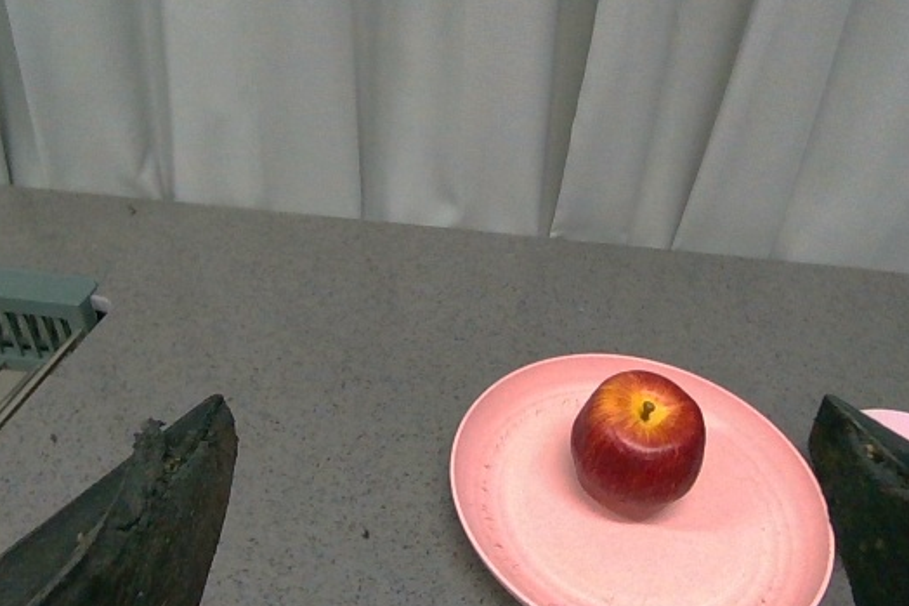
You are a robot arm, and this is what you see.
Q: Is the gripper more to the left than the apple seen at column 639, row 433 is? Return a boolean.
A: True
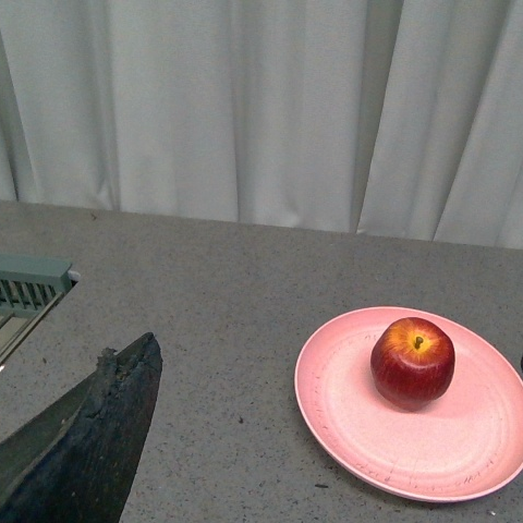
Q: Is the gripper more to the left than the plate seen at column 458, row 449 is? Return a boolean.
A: True
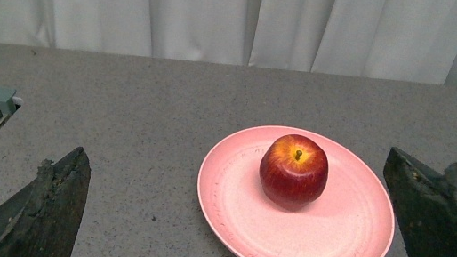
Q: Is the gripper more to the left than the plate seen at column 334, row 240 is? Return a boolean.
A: True
